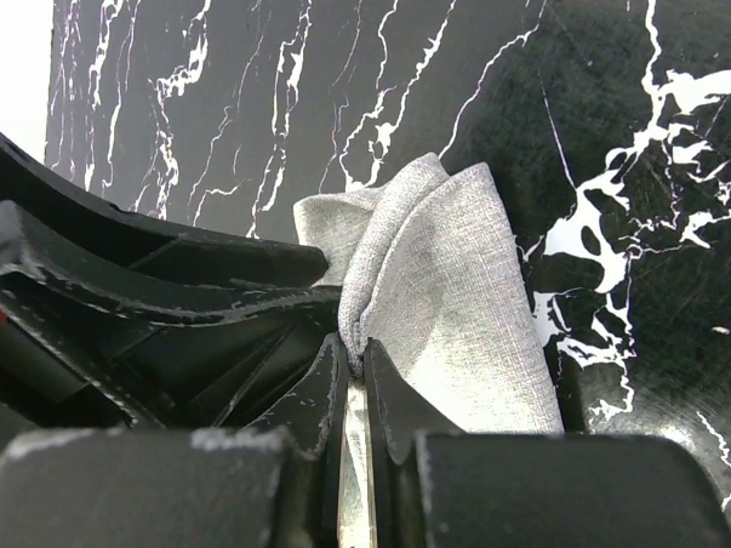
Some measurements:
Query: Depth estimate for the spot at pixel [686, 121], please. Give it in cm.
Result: Depth: 13.3 centimetres.
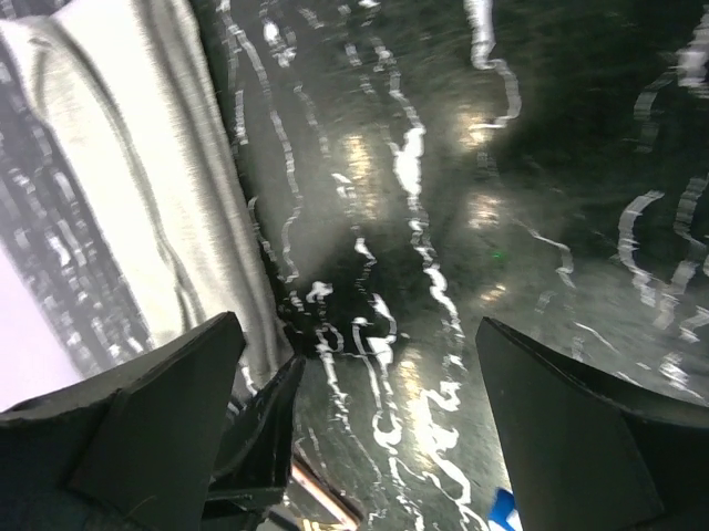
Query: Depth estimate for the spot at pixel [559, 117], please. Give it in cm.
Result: Depth: 13.9 centimetres.
